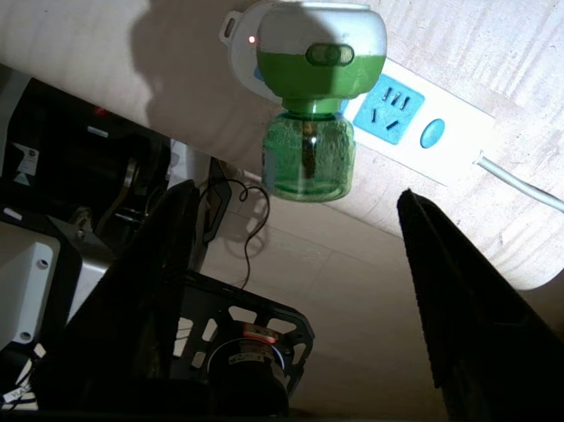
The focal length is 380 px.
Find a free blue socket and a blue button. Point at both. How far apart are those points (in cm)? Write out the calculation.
Free blue socket: at (389, 109), depth ≈ 24.4 cm
Blue button: at (432, 132), depth ≈ 25.0 cm
Offset across the image ≈ 3.4 cm
Depth offset = 25.0 - 24.4 = 0.6 cm
Distance = √(offset across the image² + depth offset²) = √(3.4² + 0.6²) = 3.5 cm
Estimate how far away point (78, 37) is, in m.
0.252
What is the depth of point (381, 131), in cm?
25.0
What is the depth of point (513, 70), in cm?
26.3
